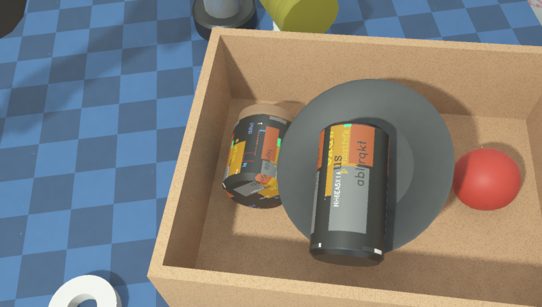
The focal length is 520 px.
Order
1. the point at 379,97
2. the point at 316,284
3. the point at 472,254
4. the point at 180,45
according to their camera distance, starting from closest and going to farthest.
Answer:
the point at 316,284, the point at 379,97, the point at 472,254, the point at 180,45

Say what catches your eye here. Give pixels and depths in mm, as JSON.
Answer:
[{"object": "can", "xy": [350, 195], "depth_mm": 442}, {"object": "jar", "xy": [256, 156], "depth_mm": 550}]

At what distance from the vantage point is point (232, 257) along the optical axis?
572 mm

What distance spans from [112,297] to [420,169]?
1.111 feet

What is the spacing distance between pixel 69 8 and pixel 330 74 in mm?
447

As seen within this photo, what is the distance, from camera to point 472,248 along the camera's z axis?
56.5 centimetres

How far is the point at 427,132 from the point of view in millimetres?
492

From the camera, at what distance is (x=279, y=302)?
0.458 meters

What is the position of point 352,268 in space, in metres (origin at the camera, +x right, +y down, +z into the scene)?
(0.088, 0.125, 0.559)

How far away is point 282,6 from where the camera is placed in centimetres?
59.0

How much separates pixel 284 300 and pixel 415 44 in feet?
1.031

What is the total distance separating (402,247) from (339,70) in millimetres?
218

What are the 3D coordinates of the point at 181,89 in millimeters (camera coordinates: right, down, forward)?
(-123, -88, 710)

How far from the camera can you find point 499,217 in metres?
0.583

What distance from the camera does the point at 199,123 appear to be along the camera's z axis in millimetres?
534

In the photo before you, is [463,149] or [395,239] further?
[463,149]

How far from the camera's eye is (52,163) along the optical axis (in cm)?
65.4

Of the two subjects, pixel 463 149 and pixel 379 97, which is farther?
pixel 463 149
